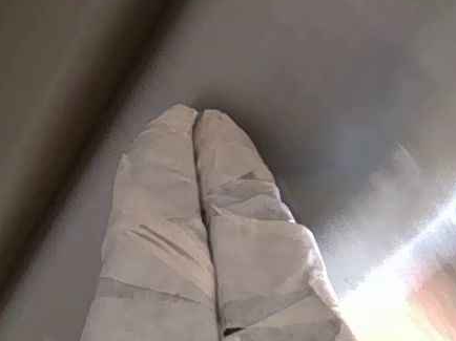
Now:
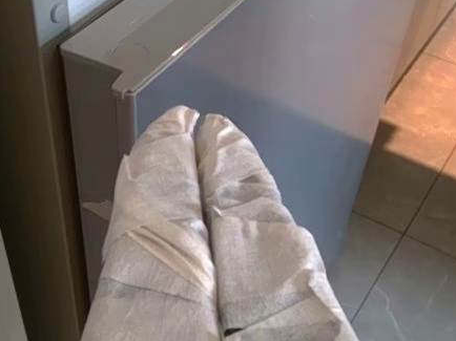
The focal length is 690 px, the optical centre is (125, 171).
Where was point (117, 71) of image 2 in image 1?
out of view
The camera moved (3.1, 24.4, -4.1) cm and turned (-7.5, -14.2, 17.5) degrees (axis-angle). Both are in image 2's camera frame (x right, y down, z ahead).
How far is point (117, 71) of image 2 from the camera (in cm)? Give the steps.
Same point in image 1: out of view, so can't triangulate
Depth ≈ 35.5 cm
